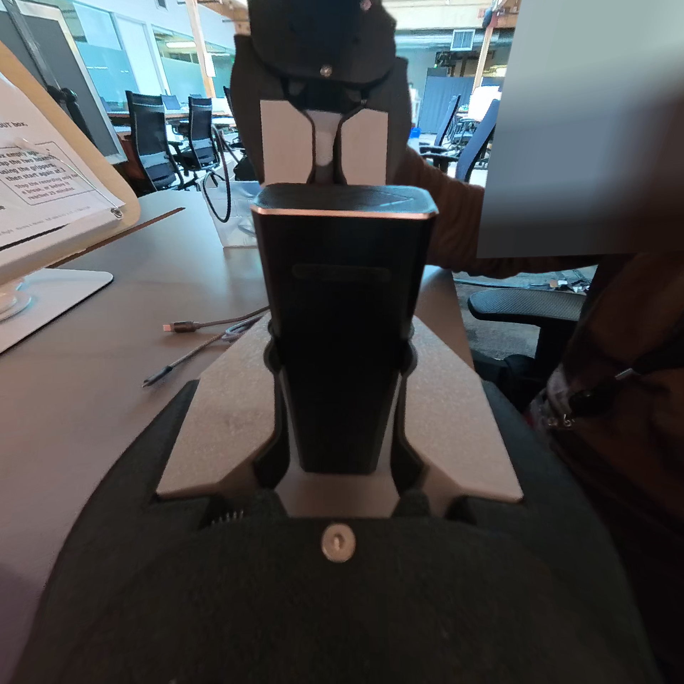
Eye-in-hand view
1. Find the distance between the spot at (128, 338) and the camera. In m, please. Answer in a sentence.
The photo places the spot at (128, 338) at a depth of 0.302 m.
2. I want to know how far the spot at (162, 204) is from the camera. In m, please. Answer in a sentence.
From where the picture was taken, the spot at (162, 204) is about 0.696 m away.
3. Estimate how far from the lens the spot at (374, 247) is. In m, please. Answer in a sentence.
The z-distance from the camera to the spot at (374, 247) is 0.081 m.
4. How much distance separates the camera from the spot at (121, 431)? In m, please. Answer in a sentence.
The estimated depth of the spot at (121, 431) from the camera is 0.216 m.
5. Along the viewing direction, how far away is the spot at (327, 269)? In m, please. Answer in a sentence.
From the lens, the spot at (327, 269) is about 0.086 m away.
